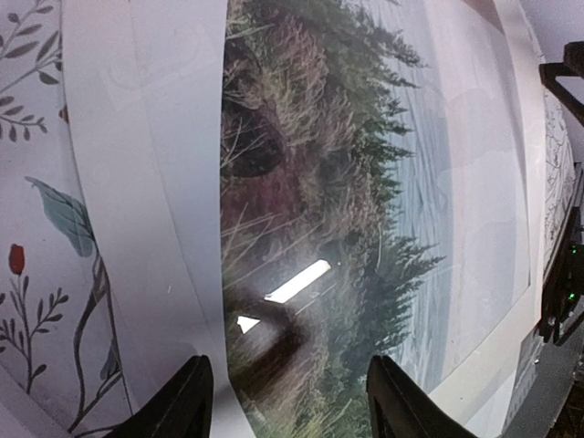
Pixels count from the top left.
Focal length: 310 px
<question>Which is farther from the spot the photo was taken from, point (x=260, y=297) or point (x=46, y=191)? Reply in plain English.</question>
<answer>Comparing how far point (x=260, y=297) and point (x=46, y=191) are from the camera, the farther is point (x=260, y=297).</answer>
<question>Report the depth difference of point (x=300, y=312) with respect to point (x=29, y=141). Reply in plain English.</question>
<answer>How much farther point (x=300, y=312) is than point (x=29, y=141) from the camera: 0.040 m.</answer>
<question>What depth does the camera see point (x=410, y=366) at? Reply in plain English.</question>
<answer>The camera sees point (x=410, y=366) at a depth of 0.143 m.</answer>
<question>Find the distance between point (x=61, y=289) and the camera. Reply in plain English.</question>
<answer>The z-distance from the camera to point (x=61, y=289) is 0.078 m.</answer>
